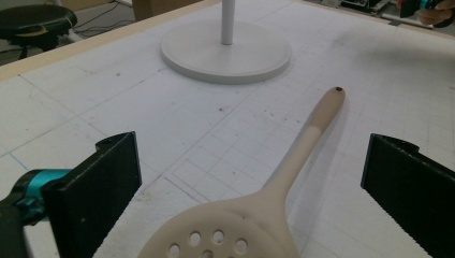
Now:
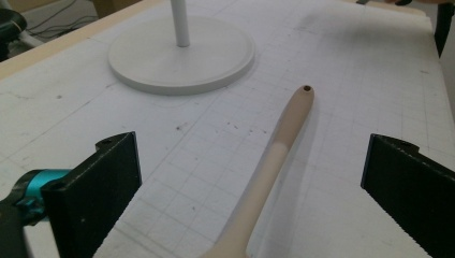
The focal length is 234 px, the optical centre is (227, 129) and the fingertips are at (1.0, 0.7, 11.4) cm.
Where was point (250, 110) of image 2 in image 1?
[285, 102]
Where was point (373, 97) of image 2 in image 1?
[401, 104]
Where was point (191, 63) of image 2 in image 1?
[233, 59]
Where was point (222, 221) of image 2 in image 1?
[258, 186]
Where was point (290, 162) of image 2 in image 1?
[320, 148]
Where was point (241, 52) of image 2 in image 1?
[279, 54]
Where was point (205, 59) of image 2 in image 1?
[246, 57]
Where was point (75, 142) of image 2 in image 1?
[132, 111]
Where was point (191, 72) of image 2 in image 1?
[233, 66]
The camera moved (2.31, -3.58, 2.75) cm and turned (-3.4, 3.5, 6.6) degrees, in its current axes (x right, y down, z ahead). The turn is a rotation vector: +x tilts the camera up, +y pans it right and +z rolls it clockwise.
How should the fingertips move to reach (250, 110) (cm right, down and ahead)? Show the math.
Match in image 1: (285, 102)
Lens distortion: small
With the camera's turn undone = (285, 102) rotated by (3.4, -3.5, -6.6) degrees = (266, 83)
Parallax in y = 83 - 110 = -27 px
Pixels from centre = 83 - 129 = -46 px
Depth = (focal length * move down - pixels from centre * move ahead) / parallax = (234 * (-3.58) - (-46) * 2.75) / (-27) = (-837.72 - (-126.5)) / (-27) = -711.22 / (-27) = 26.3 cm
Right of the camera = (x - centre x) * depth / focal length = (250 - 227) * 26.3 / 234 = 2.6 cm
Down from the camera = (y - centre y) * depth / focal length = (110 - 129) * 26.3 / 234 = -2.1 cm
From the fingertips = (right, down, depth) - fingertips = (2.6, -2.1, 26.3) - (1.0, 0.7, 11.4) = (1.6, -2.8, 14.9) cm
Would the fingertips close on that exact spot? no
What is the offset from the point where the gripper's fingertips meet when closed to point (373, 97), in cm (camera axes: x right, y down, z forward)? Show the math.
Match in image 1: (401, 104)
Lens distortion: small
With the camera's turn undone = (401, 104) rotated by (3.4, -3.5, -6.6) degrees = (377, 73)
Parallax in y = 73 - 97 = -24 px
Pixels from centre = 73 - 129 = -56 px
Depth = (focal length * move down - pixels from centre * move ahead) / parallax = (234 * (-3.58) - (-56) * 2.75) / (-24) = (-837.72 - (-154)) / (-24) = -683.72 / (-24) = 28.5 cm
Right of the camera ~ 18.0 cm
Down from the camera ~ -3.9 cm
From the fingertips = (right, down, depth) - fingertips = (18.0, -3.9, 28.5) - (1.0, 0.7, 11.4) = (17.0, -4.6, 17.1) cm
Would the fingertips close on that exact spot? no
